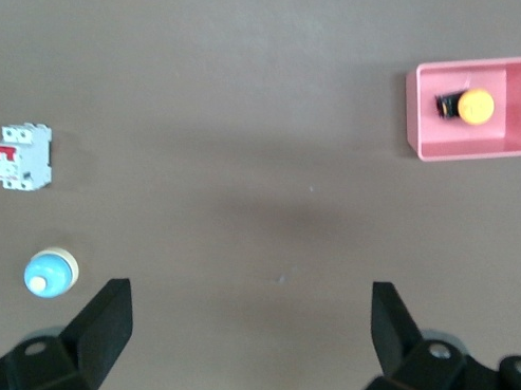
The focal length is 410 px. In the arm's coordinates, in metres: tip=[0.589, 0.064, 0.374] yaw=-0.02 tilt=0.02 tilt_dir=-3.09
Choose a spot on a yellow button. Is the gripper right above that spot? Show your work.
Yellow button: pixel (476, 104)
Spot straight below the gripper: (278, 154)
Error right in the picture ~ 0.220 m
Error up in the picture ~ 0.065 m
Picture right, in the arm's axes = (cos(yaw), sin(yaw)) = (cos(-0.02), sin(-0.02)) = (1.000, -0.020)
Picture up, in the arm's axes = (-sin(yaw), cos(yaw)) = (0.020, 1.000)
Move = error right * picture right + error up * picture up = 0.220 * (1.000, -0.020) + 0.065 * (0.020, 1.000) = (0.221, 0.061) m
New position = tip + move = (0.589, 0.064) + (0.221, 0.061) = (0.810, 0.125) m
Distance to move = sqrt(0.221**2 + 0.061**2) = 0.229 m
Lined up (within 0.02 m)? 0.229 >= 0.02, so no
